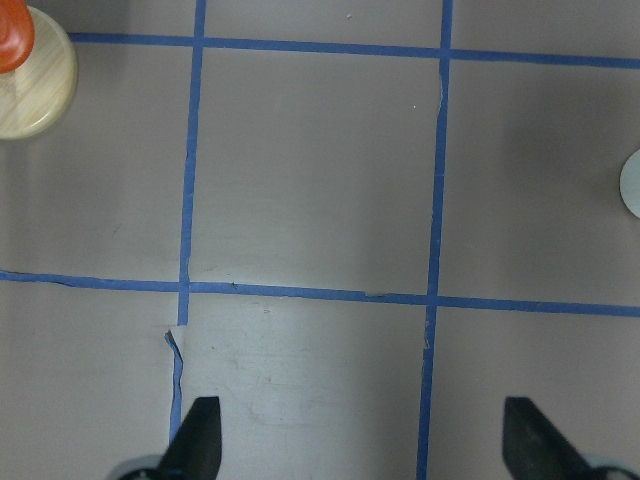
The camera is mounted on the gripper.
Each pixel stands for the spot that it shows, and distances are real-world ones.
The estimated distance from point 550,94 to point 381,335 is 0.283 meters.
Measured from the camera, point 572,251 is 0.445 meters away.
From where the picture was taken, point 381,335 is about 0.448 meters away.
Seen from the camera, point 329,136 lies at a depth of 0.449 meters.
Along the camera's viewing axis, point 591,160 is 0.444 meters out.
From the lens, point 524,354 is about 0.445 meters away.
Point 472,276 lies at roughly 0.446 meters from the camera.
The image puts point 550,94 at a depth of 0.445 meters.
